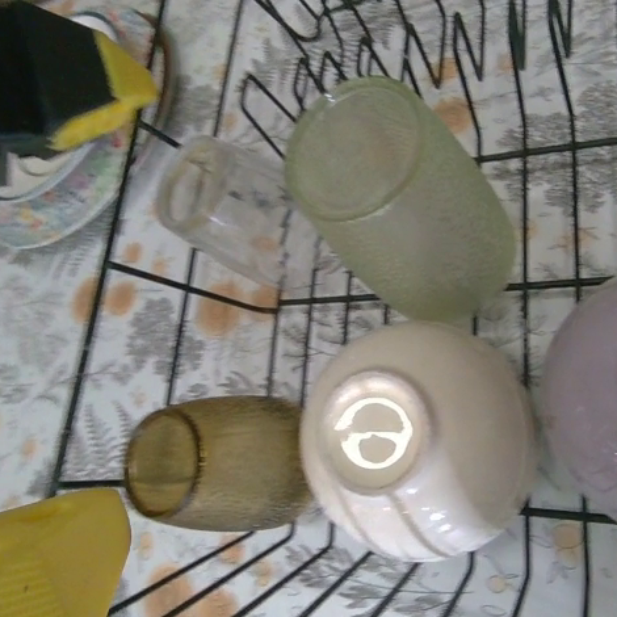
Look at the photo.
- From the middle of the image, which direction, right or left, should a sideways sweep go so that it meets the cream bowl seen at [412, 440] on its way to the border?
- Right.
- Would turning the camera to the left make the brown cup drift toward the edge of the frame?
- No.
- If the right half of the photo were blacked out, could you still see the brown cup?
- Yes.
